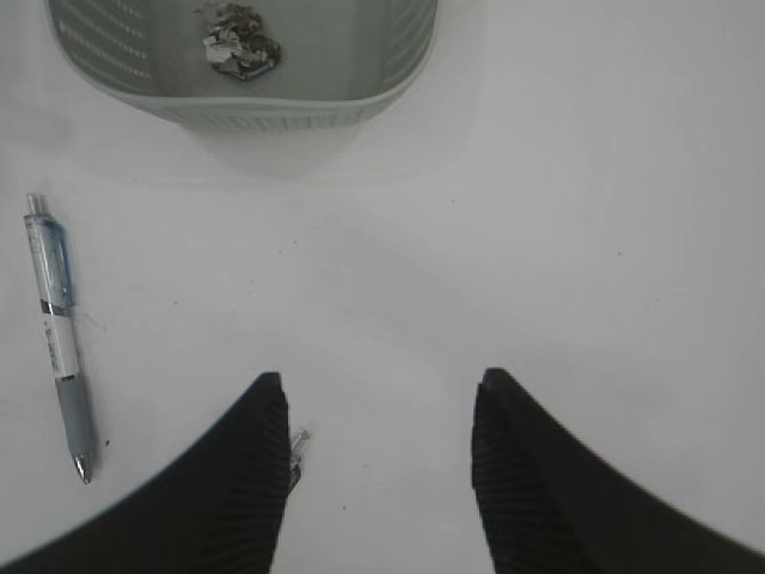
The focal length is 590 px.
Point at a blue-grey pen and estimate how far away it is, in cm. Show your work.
Pixel: (57, 335)
Endpoints: (38, 195), (92, 477)
Size in pixels = sqrt((92 - 38)^2 + (477 - 195)^2) = 287 px
Actual size: about 14.8 cm
Depth = focal length * actual size / size in pixels = 590 * 14.8 / 287 = 30.4 cm
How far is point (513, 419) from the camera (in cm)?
9.4
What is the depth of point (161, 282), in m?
0.312
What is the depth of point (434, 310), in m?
0.326
